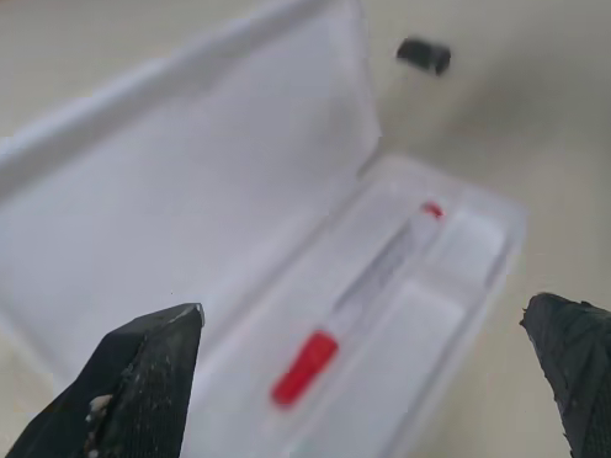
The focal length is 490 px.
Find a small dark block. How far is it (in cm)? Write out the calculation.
Position in the image: (423, 56)
Edges: (399, 47), (450, 63)
Size in the image = √((450 − 399)² + (63 − 47)²) = 53 px
Real size ≈ 4.1 cm
Depth = focal length × real size ÷ size in the image = 490 × 4.1 ÷ 53 = 37.9 cm
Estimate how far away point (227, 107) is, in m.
0.181
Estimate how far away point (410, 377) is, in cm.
19.5
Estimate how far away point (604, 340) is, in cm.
7.6
